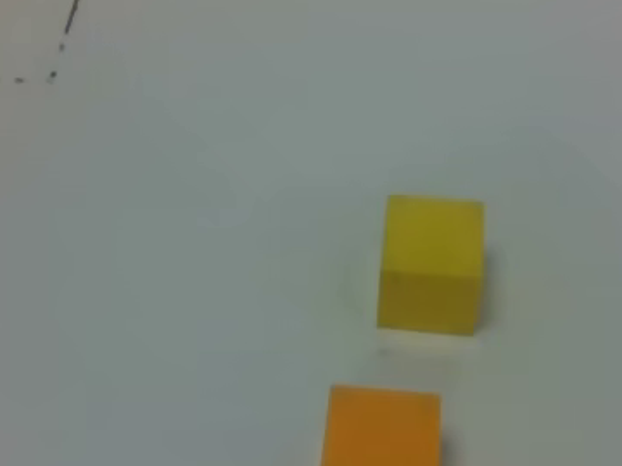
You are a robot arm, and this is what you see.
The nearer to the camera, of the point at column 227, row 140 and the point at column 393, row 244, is the point at column 393, row 244.
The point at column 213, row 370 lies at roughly 42.7 centimeters from the camera.
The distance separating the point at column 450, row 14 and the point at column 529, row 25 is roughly 4.3 centimeters.
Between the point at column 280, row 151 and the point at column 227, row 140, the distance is 2.7 centimeters.
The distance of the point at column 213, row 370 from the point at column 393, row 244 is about 9.0 centimeters.
